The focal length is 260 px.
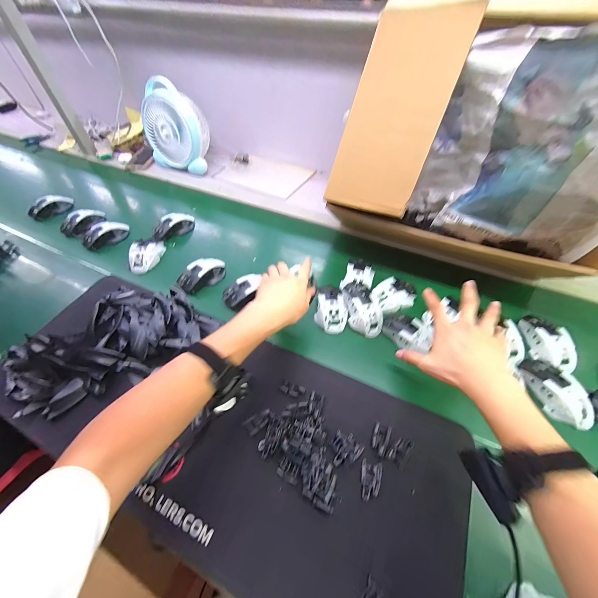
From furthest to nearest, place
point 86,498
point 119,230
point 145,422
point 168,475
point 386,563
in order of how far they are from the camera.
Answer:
point 119,230 > point 168,475 > point 386,563 > point 145,422 > point 86,498

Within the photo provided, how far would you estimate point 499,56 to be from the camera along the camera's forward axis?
1.330 feet

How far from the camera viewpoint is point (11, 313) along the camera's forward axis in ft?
1.944

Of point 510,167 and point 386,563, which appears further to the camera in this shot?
point 510,167

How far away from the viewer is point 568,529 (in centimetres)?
21.8

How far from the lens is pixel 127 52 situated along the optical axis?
0.943 metres

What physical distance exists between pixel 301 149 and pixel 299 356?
93.5 centimetres

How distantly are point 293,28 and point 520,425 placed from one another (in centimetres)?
119.8

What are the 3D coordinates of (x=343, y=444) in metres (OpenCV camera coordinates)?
(0.065, 0.213, 0.385)

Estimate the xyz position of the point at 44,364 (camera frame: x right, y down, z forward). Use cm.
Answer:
(-45.4, 11.7, 47.0)

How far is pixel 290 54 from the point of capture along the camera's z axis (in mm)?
920

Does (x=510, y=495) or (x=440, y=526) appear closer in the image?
(x=510, y=495)

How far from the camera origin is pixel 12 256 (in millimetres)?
697

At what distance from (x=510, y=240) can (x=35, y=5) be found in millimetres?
1527

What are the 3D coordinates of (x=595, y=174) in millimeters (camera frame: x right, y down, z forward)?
(424, -178, 378)

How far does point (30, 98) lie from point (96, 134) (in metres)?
0.653

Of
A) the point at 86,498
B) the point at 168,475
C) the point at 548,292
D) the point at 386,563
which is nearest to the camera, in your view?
the point at 86,498

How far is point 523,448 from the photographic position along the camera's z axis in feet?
0.835

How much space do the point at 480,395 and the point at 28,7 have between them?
1.564m

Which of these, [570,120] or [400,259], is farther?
[400,259]

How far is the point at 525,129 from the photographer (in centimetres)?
41.4

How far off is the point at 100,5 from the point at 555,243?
1.412 metres

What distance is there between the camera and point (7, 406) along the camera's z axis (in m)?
0.452
